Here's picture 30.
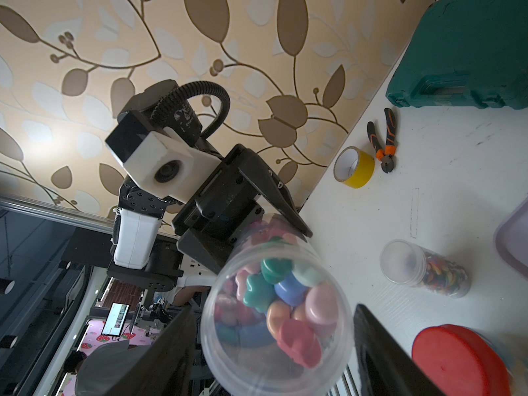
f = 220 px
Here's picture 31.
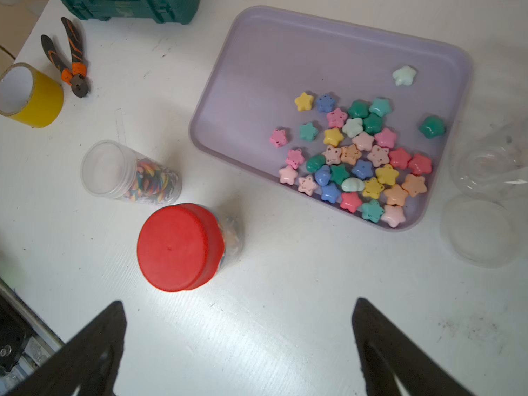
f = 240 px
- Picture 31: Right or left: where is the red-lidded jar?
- Left
